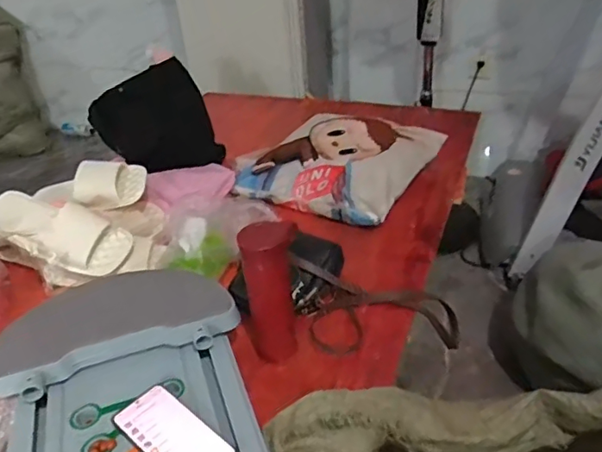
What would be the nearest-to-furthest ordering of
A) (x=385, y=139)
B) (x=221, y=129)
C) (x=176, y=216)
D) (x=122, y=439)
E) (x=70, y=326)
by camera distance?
1. (x=122, y=439)
2. (x=70, y=326)
3. (x=176, y=216)
4. (x=385, y=139)
5. (x=221, y=129)

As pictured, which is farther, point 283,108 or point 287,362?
point 283,108

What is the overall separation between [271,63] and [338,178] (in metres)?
1.16

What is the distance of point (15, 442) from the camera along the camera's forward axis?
28.12 inches

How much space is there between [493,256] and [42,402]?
196.9cm

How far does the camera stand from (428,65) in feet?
7.16

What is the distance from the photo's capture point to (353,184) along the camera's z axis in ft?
4.06

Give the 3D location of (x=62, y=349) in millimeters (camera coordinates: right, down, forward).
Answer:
(-346, 179, 790)

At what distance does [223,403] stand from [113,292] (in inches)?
10.22

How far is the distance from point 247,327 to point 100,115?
789 millimetres

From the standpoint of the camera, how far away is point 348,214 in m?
1.21

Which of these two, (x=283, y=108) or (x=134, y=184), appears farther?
(x=283, y=108)

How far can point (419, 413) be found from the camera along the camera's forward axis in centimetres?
79.9

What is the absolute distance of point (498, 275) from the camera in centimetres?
232.4

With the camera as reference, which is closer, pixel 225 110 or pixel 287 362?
pixel 287 362

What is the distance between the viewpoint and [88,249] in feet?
3.37

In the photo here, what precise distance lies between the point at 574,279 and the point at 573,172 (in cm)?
63.1

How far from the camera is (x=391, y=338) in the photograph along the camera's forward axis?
898mm

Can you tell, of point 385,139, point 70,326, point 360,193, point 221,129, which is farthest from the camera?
point 221,129

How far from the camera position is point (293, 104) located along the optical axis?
1.97 meters

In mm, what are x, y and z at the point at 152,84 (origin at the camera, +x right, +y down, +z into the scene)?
(-389, -371, 1426)

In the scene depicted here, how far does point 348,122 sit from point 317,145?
0.12m

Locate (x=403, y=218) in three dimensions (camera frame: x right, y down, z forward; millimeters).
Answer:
(234, -17, 1249)
